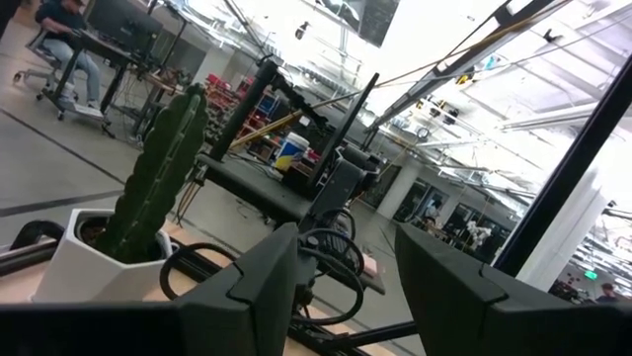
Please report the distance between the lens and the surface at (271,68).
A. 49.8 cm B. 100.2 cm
B.
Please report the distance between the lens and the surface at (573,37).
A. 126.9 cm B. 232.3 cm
B.
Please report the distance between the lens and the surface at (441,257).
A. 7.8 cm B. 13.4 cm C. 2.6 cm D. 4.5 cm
A.
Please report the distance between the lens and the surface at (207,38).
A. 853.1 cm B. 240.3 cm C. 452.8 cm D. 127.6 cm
C.
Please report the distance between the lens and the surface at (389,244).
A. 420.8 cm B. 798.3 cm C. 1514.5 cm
A.
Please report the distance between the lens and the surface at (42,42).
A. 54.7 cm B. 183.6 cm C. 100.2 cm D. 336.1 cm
D.
